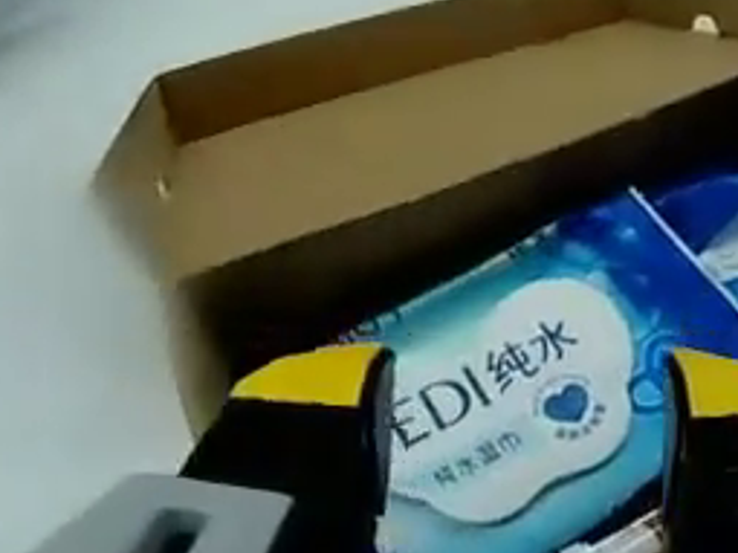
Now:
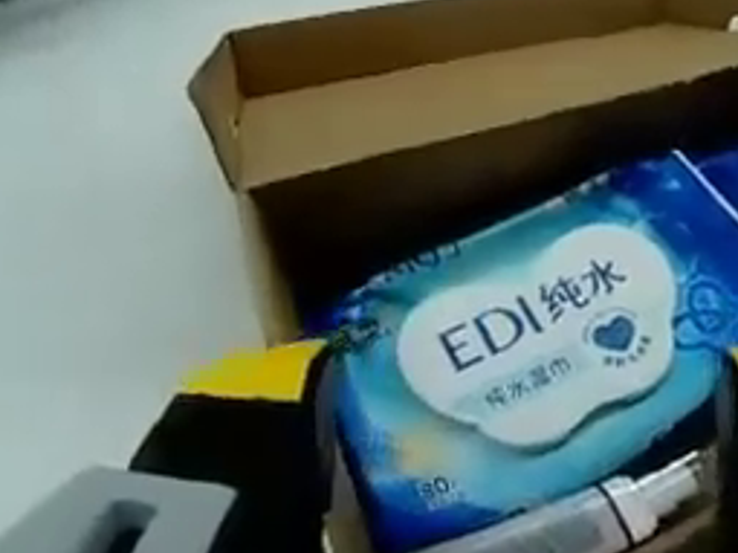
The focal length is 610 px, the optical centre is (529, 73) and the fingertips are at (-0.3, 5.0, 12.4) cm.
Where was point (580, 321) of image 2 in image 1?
[529, 391]
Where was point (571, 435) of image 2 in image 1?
[526, 508]
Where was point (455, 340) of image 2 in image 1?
[401, 414]
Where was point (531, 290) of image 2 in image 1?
[477, 359]
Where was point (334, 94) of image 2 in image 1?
[271, 132]
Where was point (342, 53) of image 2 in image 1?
[279, 87]
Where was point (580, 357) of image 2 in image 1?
[530, 431]
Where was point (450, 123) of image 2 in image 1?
[390, 181]
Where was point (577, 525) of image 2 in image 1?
out of view
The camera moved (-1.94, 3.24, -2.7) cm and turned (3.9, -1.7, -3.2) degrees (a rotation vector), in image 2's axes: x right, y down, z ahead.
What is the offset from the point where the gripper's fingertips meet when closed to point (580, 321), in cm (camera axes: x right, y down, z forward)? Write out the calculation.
Match in image 1: (529, 391)
Lens distortion: too large to triangulate
Depth ≈ 21.4 cm
Right of the camera ≈ 1.9 cm
Down from the camera ≈ 9.2 cm
From the fingertips = (right, down, depth) - fingertips = (1.9, 9.2, 21.4) - (-0.3, 5.0, 12.4) = (2.2, 4.2, 9.0) cm
Between the fingers? no
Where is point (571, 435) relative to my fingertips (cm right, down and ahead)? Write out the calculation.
Match in image 1: (526, 508)
Lens distortion: too large to triangulate
Depth ≈ 18.6 cm
Right of the camera ≈ 1.5 cm
Down from the camera ≈ 12.6 cm
From the fingertips = (right, down, depth) - fingertips = (1.5, 12.6, 18.6) - (-0.3, 5.0, 12.4) = (1.8, 7.6, 6.2) cm
Between the fingers? no
